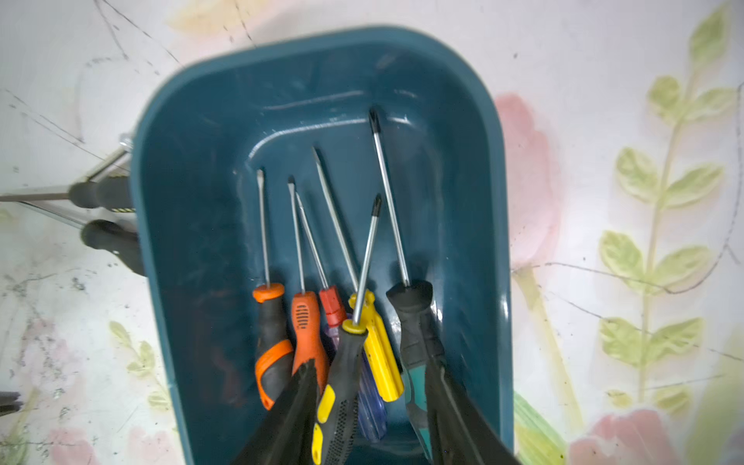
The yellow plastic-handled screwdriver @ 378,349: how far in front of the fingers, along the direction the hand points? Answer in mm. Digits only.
57
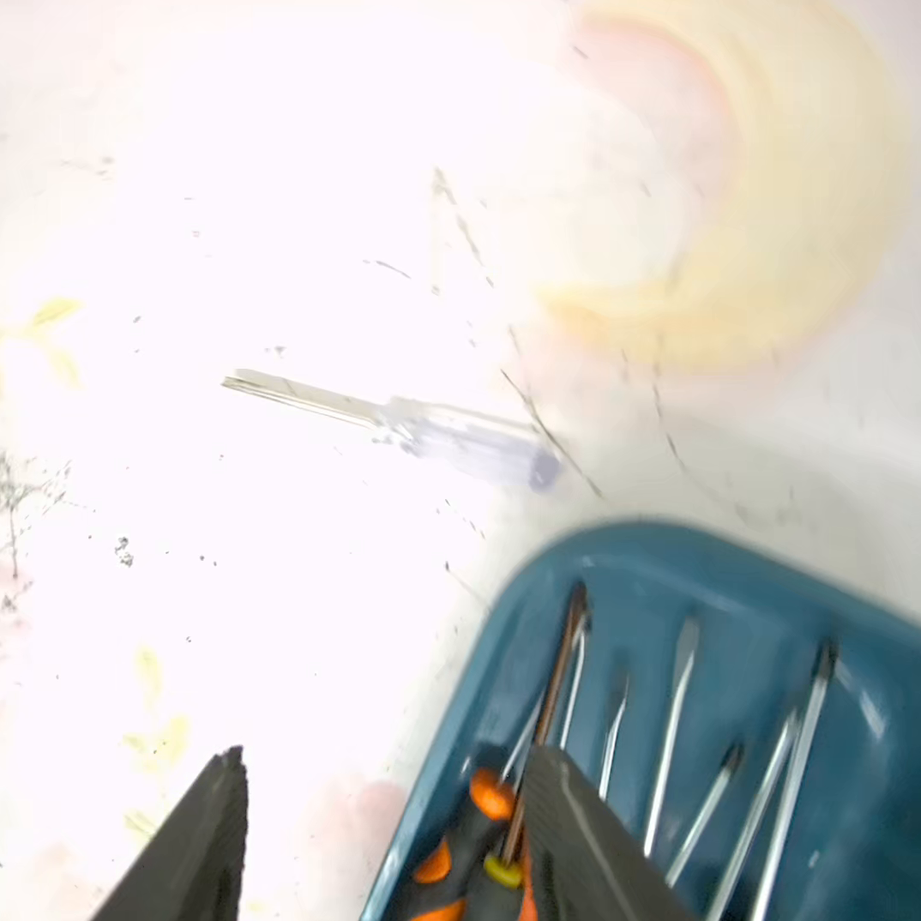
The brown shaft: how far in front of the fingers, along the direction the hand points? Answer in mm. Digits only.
117
